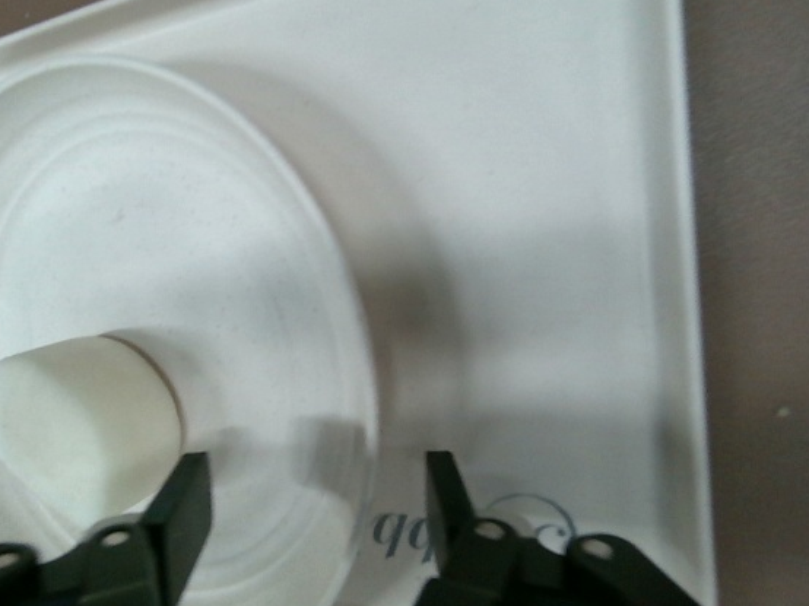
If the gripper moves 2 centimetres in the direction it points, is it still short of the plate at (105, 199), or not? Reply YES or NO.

YES

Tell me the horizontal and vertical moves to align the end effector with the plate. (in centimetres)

left by 7.6 centimetres; up by 8.0 centimetres

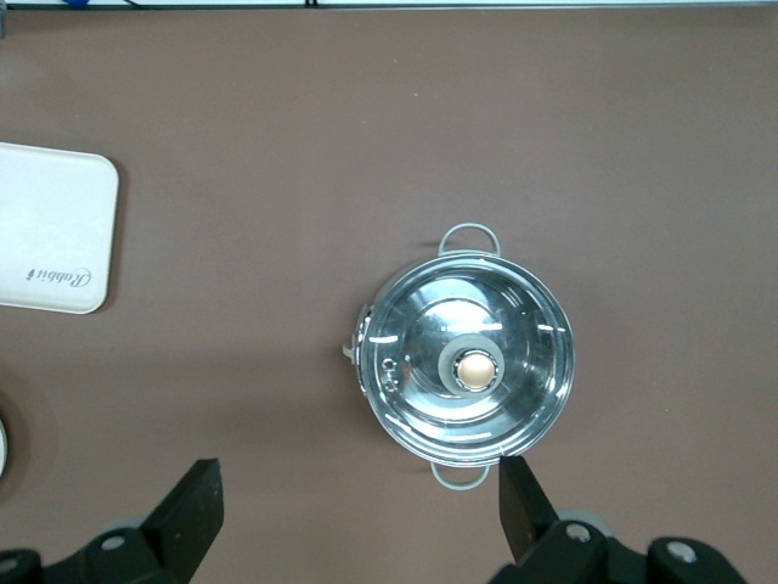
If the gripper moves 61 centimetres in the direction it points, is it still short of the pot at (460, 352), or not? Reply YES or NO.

NO

